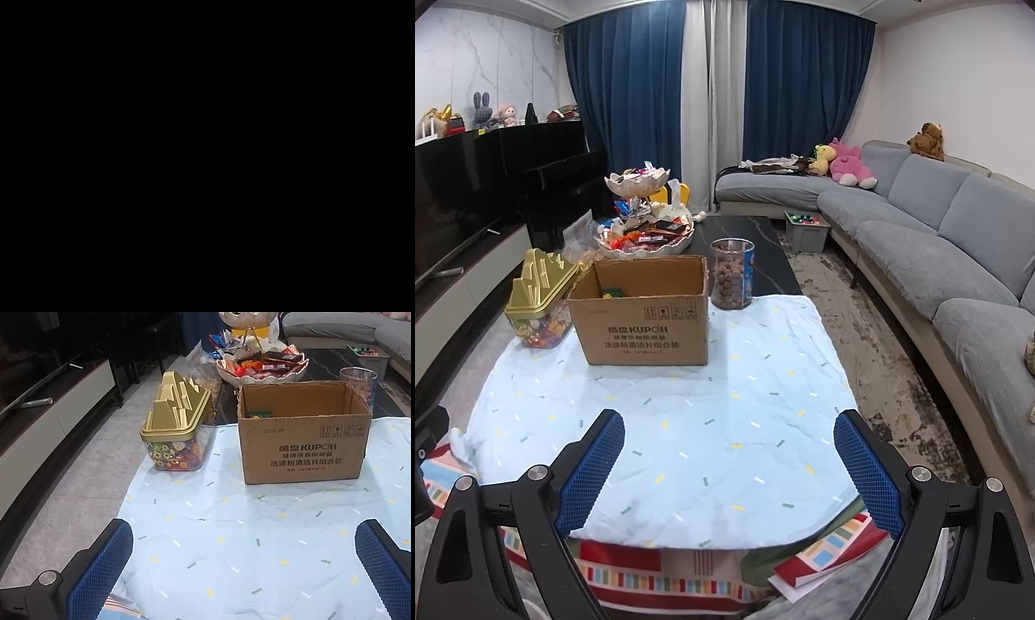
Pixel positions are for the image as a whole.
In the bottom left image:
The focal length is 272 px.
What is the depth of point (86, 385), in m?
1.43
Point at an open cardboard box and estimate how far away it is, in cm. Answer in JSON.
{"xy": [305, 436], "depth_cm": 45.6}
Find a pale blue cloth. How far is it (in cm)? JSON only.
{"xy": [291, 541], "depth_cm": 41.5}
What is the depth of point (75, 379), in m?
1.41
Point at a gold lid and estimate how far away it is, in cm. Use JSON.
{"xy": [177, 427], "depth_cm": 53.3}
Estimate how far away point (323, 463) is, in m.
0.49
